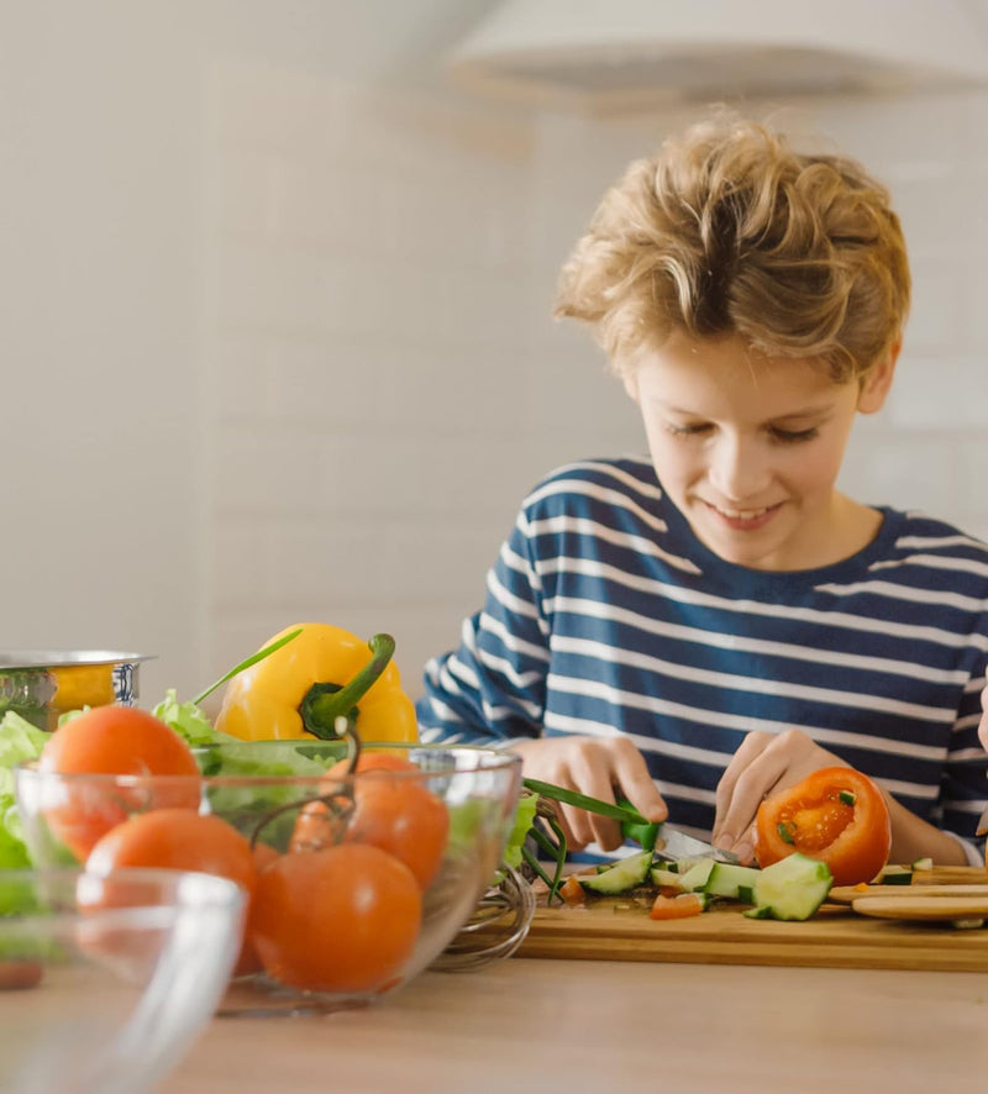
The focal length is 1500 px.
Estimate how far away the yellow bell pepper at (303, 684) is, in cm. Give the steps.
Edge pixels: (214, 720), (417, 722)
Actual size ≈ 13.5 cm
Apparent size = √((417 − 214)² + (722 − 720)²) = 203 px
Distance from the camera = focal length × actual size ÷ apparent size = 1500 × 13.5 ÷ 203 = 99.8 cm
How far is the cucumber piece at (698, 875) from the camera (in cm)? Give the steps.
Edge pixels: (679, 875), (711, 875)
Actual size ≈ 2.0 cm
Apparent size = 711 − 679 = 32 px
Distance from the camera = focal length × actual size ÷ apparent size = 1500 × 2.0 ÷ 32 = 93.8 cm
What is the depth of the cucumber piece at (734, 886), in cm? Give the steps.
Edge pixels: (708, 878), (754, 887)
Actual size ≈ 2.9 cm
Apparent size = √((754 − 708)² + (887 − 878)²) = 47 px
Distance from the camera = focal length × actual size ÷ apparent size = 1500 × 2.9 ÷ 47 = 92.6 cm
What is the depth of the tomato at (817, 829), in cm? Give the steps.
Edge pixels: (754, 826), (890, 826)
Actual size ≈ 8.8 cm
Apparent size = 890 − 754 = 136 px
Distance from the camera = focal length × actual size ÷ apparent size = 1500 × 8.8 ÷ 136 = 97.1 cm
